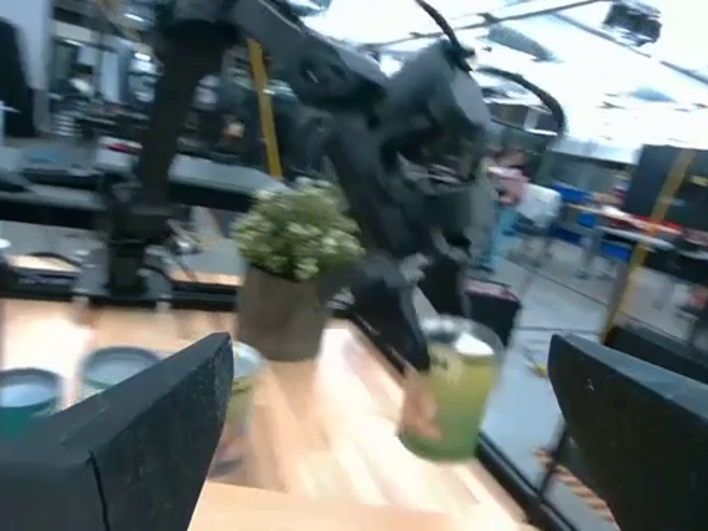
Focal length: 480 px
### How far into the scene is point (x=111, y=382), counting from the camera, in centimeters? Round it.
That's 36 centimeters.

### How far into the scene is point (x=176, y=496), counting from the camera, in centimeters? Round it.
That's 8 centimeters.

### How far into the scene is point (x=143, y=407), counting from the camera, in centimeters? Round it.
That's 7 centimeters.

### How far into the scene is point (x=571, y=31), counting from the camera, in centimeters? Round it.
That's 454 centimeters.

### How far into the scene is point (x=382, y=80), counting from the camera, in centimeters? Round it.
That's 38 centimeters.

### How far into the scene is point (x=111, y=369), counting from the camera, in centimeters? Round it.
That's 38 centimeters.

